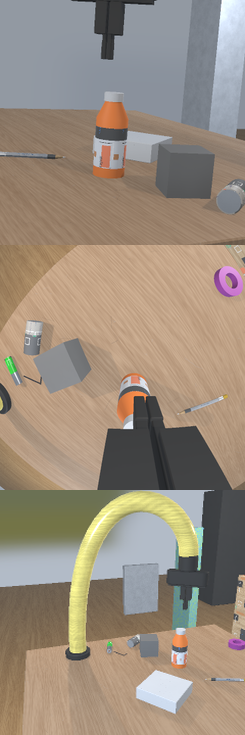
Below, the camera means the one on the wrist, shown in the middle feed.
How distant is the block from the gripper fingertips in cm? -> That's about 15.8 cm.
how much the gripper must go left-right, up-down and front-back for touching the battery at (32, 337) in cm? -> About 18.0 cm left, 4.1 cm up and 15.0 cm forward.
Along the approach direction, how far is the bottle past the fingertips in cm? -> That'd be 9.8 cm.
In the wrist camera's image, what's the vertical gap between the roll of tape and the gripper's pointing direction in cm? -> It's 13.9 cm up.
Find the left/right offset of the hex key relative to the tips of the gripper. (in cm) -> Maybe 21.3 cm left.
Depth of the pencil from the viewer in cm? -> Approximately 29.0 cm.
